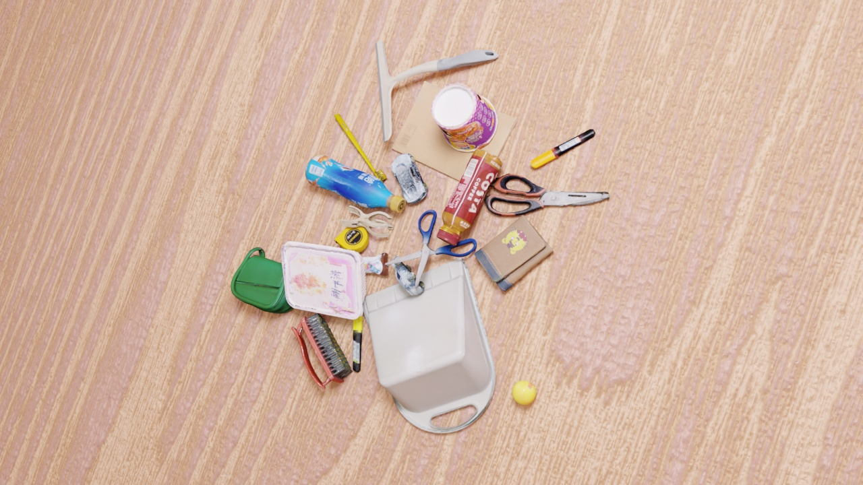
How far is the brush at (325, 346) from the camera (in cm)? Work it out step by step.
Edge pixels: (304, 316), (341, 383)
Physical size parallel to the image plane: about 14.5 cm
Size in the image = sqrt((341 - 304)^2 + (383 - 316)^2) = 77 px
Focal length: about 620 px
Depth = focal length * physical size / size in the image = 620 * 14.5 / 77 = 116.8 cm
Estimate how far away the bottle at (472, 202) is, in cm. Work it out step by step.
Edge pixels: (491, 154), (444, 242)
Physical size parallel to the image plane: about 17.8 cm
Size in the image = sqrt((491 - 444)^2 + (242 - 154)^2) = 100 px
Depth = focal length * physical size / size in the image = 620 * 17.8 / 100 = 110.4 cm
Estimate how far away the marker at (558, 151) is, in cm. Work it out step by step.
Edge pixels: (531, 166), (594, 131)
Physical size parallel to the image plane: about 12.9 cm
Size in the image = sqrt((594 - 531)^2 + (166 - 131)^2) = 72 px
Depth = focal length * physical size / size in the image = 620 * 12.9 / 72 = 111.1 cm
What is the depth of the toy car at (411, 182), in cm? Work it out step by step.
Edge pixels: (398, 155), (420, 202)
Physical size parallel to the image plane: about 10.0 cm
Size in the image = sqrt((420 - 398)^2 + (202 - 155)^2) = 52 px
Depth = focal length * physical size / size in the image = 620 * 10.0 / 52 = 119.2 cm
